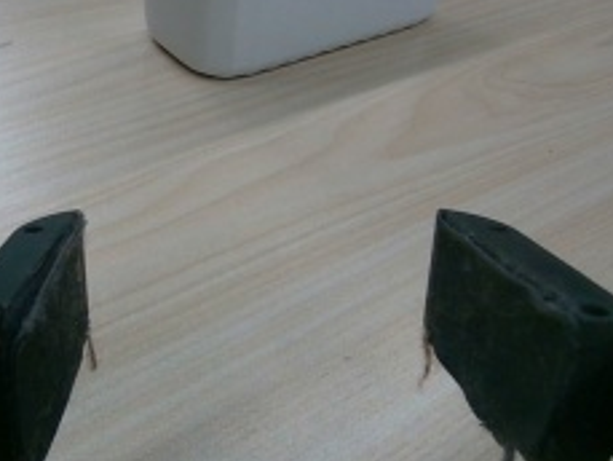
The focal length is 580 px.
How far from the camera would you say the spot at 269,280 is? No need to be exact. Tell me briefly.
=> 16 cm from the camera.
depth from camera for the spot at 108,280
No need to be exact. Answer in a sentence.
=> It's 16 cm away.
Distance of the spot at 156,264 from the lens? No need to be exact. Tell me briefly.
=> Maybe 16 cm.
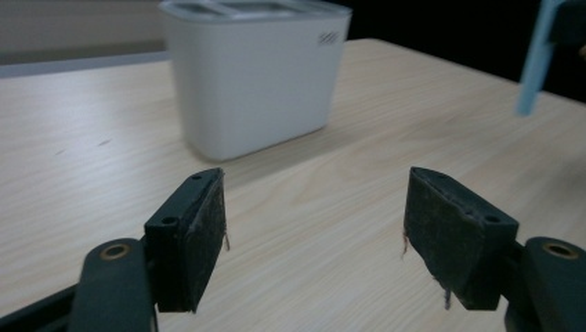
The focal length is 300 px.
How far from the camera would you say the spot at 149,166 is? No need to be exact. Tell me briefly.
=> 24 cm from the camera.
depth from camera for the spot at 371,208
No need to be exact. Answer in a sentence.
=> It's 23 cm away.
Distance of the spot at 261,244 from the lens? No need to be exact. Tell me briefly.
=> Maybe 19 cm.
